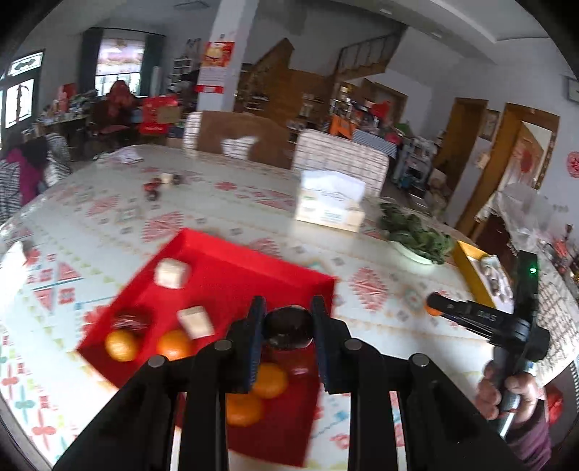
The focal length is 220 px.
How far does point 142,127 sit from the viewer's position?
202.3cm

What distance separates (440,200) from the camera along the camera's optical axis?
275.7cm

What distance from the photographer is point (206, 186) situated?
0.494 m

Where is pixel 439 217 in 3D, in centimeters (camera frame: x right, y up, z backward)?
(216.2, 38.6, -263.7)

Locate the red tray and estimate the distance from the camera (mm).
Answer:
(253,261), 304 mm

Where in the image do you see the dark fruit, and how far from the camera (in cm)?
(288,326), 10.4 cm

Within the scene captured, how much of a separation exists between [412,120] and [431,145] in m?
1.093

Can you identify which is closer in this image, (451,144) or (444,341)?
(444,341)

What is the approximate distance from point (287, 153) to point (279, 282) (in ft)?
2.360

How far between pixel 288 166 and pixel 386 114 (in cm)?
256.9

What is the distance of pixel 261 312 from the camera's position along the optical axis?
0.345 feet

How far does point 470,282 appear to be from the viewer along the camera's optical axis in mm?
404

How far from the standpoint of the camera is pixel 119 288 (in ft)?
0.754

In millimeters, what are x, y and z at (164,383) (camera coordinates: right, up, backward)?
(-40, -45, -54)

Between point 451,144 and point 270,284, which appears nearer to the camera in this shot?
point 270,284

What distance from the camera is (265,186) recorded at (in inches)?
21.90

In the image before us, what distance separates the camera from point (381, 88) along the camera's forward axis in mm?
3437

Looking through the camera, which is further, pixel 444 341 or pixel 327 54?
pixel 327 54

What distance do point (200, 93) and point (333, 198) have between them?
8.281ft
